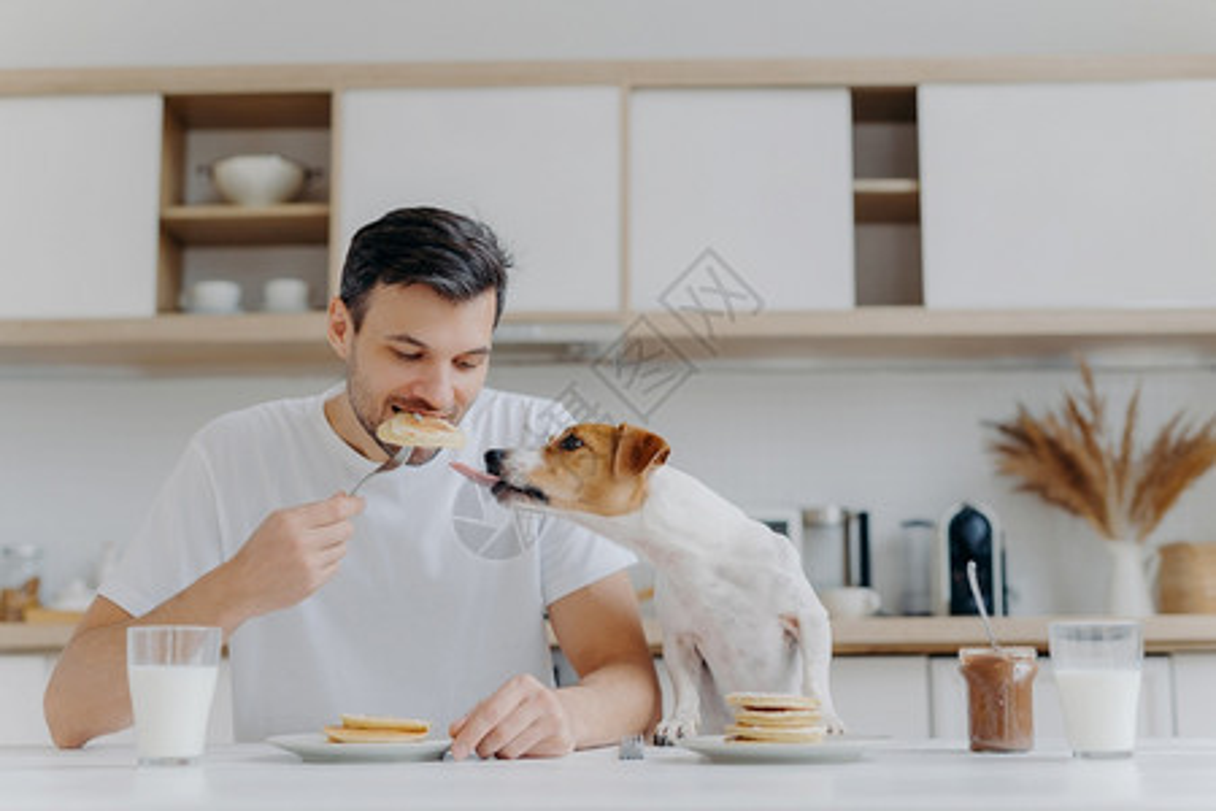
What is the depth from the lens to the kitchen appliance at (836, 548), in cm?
366.8
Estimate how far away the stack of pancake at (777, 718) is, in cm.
127.6
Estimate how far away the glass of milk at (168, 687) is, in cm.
124.3
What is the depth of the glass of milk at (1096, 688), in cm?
132.5
